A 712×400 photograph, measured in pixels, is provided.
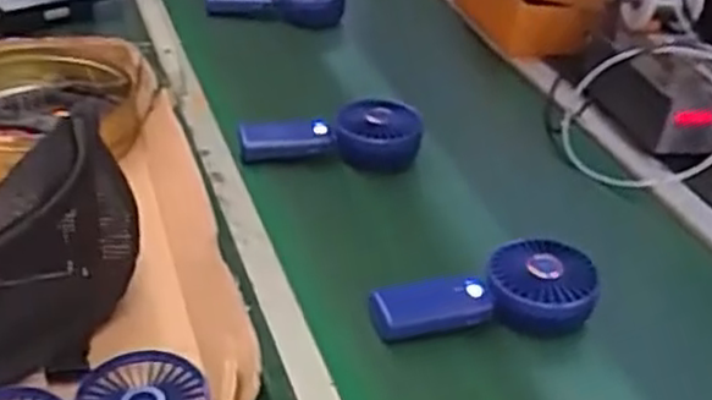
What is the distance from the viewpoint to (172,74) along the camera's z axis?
1.014 metres

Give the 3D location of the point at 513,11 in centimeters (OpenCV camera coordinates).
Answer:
(19.2, -23.0, 114.2)

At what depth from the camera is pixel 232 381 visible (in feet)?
1.845

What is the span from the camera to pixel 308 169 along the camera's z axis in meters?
0.885

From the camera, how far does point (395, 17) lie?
1.261m

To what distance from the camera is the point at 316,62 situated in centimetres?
116.6

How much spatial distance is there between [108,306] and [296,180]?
282 millimetres

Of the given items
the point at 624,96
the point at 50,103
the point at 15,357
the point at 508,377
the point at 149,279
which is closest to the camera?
the point at 15,357

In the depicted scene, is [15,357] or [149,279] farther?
[149,279]

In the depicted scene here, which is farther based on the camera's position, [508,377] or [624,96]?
[624,96]

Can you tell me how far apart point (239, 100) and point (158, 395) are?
0.666 metres

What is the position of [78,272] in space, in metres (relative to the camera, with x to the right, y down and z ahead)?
(-0.195, 0.051, 0.618)

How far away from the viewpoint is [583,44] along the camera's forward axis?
1146 millimetres

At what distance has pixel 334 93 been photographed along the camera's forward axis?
3.895 feet

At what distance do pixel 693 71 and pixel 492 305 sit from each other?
0.428 meters

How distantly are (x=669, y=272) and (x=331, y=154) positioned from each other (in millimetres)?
331

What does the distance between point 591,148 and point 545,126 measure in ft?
0.302

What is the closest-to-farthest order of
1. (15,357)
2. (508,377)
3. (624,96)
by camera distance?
(15,357) → (508,377) → (624,96)

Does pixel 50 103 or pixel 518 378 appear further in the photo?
pixel 50 103

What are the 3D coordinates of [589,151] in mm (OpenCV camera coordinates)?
(238, -49, 946)

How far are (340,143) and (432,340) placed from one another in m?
0.263

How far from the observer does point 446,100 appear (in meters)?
1.133

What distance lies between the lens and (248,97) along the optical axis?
3.917 feet
